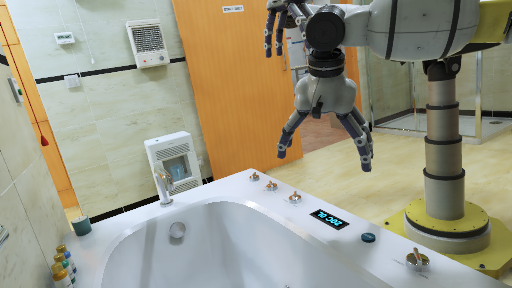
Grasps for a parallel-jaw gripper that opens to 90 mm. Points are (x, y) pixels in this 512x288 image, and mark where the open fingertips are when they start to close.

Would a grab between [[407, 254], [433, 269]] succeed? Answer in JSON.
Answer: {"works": true}

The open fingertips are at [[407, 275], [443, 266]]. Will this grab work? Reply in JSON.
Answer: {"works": false, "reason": "slips"}

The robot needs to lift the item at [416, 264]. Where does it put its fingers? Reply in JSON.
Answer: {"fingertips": [[400, 260], [436, 265]]}

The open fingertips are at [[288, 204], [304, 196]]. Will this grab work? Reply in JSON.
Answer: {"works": true}

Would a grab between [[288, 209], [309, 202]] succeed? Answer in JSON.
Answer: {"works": false, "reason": "misses"}

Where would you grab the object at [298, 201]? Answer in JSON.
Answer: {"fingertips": [[286, 201], [304, 198]]}

